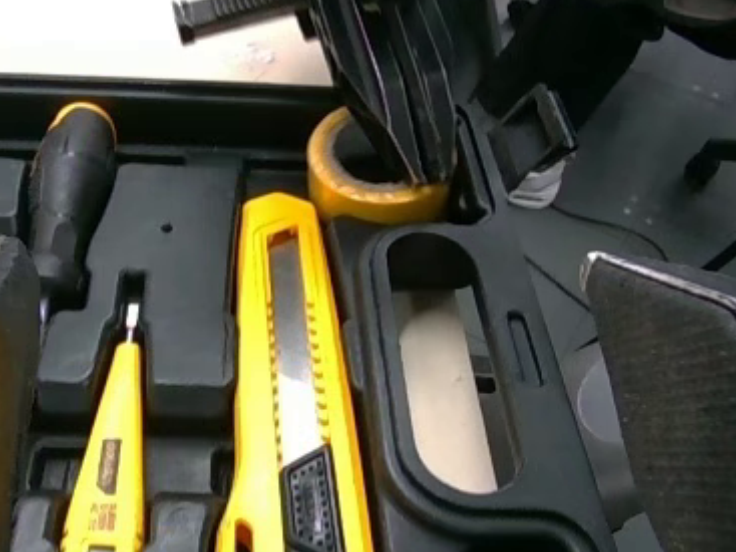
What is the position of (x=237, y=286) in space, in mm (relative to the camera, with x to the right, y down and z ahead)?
(-38, 3, 228)

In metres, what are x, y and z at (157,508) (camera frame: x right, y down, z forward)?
(-0.048, 0.053, 0.172)

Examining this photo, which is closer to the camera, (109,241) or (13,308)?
(13,308)

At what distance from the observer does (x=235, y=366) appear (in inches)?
8.17

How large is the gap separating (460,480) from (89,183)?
142mm

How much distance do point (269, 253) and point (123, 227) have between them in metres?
0.046

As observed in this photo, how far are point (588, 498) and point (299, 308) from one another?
89 millimetres

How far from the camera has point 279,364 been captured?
206mm

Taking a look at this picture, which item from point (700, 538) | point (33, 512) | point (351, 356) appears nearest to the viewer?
point (700, 538)

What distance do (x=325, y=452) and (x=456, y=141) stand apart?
12.3 cm

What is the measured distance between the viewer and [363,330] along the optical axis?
0.215 m

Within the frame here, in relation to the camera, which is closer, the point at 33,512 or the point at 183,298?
the point at 33,512

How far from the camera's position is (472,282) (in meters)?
0.241

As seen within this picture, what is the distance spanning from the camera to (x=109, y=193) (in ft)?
0.811

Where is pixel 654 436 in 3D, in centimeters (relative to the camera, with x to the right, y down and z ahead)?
(3.1, 1.8, 8.9)

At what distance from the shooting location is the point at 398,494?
18.0 cm

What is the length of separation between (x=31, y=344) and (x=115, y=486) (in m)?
0.092

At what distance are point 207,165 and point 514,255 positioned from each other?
0.104 metres

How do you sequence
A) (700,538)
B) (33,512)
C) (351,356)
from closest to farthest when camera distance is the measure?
1. (700,538)
2. (33,512)
3. (351,356)

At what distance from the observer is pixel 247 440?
188mm

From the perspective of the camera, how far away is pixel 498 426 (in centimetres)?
20.8

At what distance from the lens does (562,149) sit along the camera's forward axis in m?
0.251
